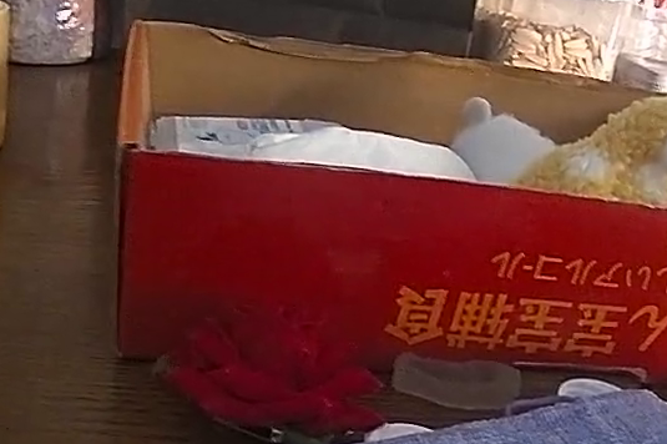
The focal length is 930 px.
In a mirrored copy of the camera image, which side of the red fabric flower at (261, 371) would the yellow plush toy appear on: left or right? left
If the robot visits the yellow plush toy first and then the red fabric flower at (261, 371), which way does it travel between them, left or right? left
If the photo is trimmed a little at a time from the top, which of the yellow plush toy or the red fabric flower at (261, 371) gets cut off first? the yellow plush toy
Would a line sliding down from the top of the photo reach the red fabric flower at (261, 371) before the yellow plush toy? no
